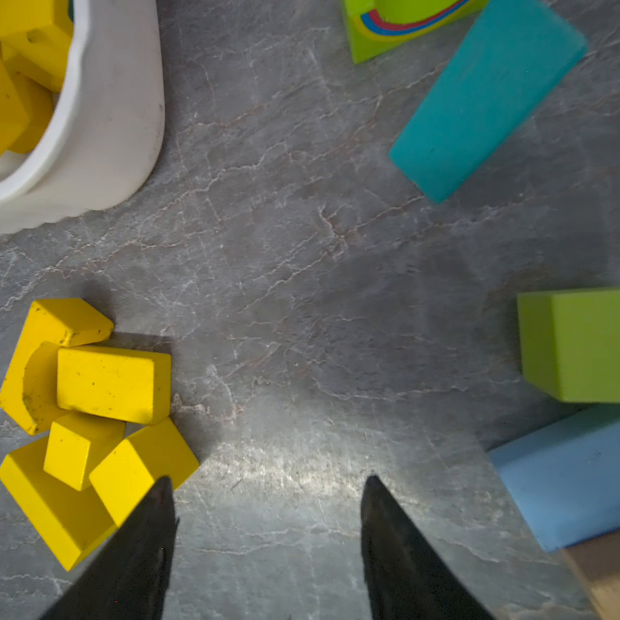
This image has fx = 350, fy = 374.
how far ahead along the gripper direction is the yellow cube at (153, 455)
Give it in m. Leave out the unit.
0.048

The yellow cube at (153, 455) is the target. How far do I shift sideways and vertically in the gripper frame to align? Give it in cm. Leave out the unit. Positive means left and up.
[5.0, -3.9]

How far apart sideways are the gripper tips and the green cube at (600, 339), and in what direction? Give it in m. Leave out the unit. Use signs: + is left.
-0.096

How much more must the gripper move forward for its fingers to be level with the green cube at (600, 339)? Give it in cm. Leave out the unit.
2.3

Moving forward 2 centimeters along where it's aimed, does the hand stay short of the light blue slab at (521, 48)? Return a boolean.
True

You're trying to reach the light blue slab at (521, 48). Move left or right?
right

